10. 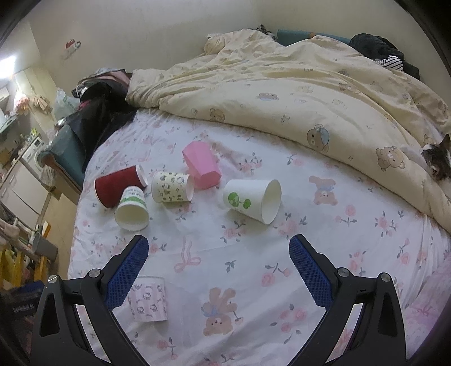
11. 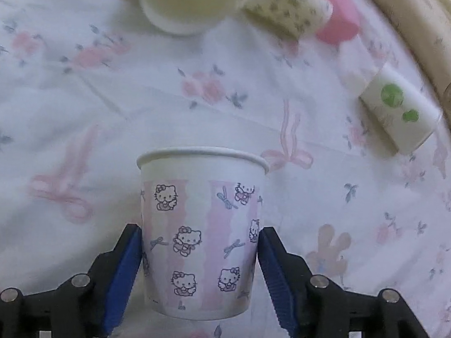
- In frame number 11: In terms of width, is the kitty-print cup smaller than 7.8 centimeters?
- Yep
